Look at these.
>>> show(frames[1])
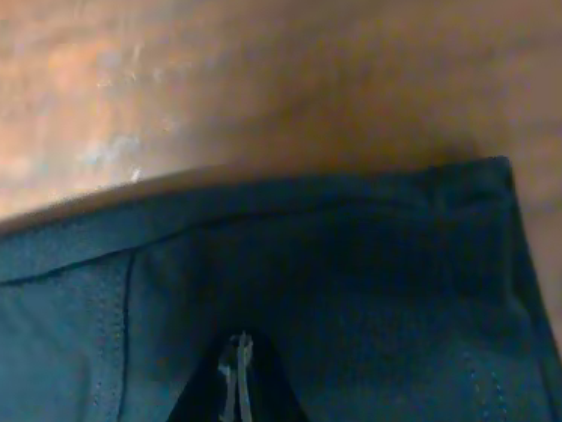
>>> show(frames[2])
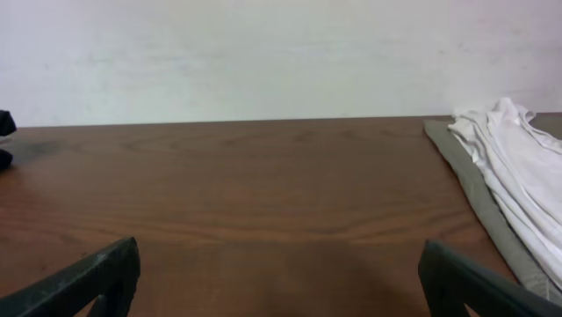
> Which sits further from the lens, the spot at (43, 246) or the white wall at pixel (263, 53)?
the white wall at pixel (263, 53)
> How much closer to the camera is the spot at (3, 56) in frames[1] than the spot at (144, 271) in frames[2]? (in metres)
0.208 m
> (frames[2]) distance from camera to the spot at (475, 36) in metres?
0.519 m
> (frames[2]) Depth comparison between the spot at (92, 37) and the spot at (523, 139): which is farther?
the spot at (92, 37)
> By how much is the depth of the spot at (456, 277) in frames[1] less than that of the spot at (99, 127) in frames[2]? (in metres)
0.542 m
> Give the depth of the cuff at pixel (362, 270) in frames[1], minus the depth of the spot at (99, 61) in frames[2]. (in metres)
-0.487 m
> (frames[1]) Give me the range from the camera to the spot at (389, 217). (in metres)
0.089 m
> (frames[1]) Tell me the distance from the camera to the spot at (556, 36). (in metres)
0.082 m
